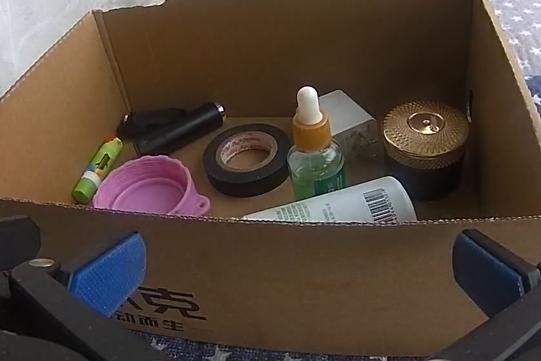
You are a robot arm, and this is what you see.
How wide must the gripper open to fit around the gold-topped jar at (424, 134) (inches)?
1.9 in.
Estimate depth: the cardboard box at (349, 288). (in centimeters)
17.6 cm.
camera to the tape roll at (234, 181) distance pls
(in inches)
12.4 in.
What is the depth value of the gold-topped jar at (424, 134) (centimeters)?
28.6 cm.
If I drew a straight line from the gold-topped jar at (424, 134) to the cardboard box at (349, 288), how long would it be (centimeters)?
13.5 cm.
